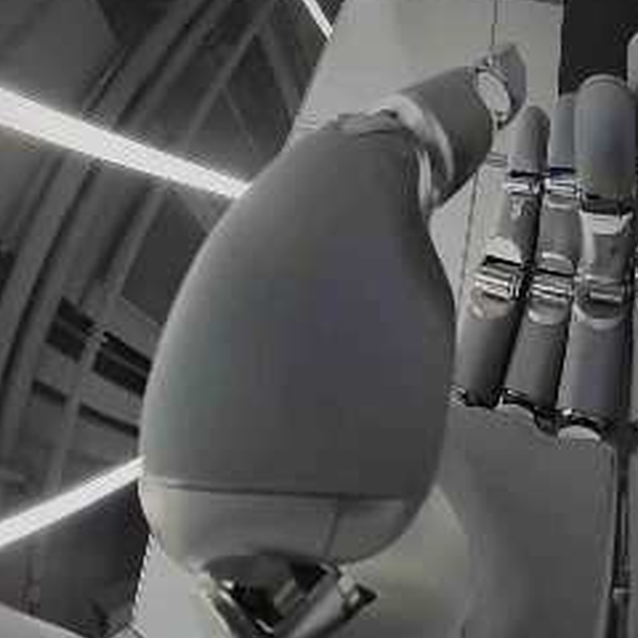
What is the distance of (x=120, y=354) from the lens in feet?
8.596

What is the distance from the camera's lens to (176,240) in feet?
8.387

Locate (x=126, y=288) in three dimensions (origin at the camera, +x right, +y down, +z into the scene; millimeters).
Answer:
(-1339, -98, 2422)

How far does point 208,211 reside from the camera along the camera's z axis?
244.5cm

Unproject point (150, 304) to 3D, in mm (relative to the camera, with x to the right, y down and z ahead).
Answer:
(-1218, -29, 2569)

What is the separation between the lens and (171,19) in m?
1.907

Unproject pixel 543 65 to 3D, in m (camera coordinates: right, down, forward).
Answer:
(0.905, -0.821, 1.114)

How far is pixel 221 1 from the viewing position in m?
2.040

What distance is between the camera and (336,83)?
59.87 inches

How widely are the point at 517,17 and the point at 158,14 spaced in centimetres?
232.4

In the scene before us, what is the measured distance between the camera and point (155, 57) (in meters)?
1.933

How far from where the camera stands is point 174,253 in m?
2.574

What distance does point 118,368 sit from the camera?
2648 millimetres

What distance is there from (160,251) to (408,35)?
1992 millimetres
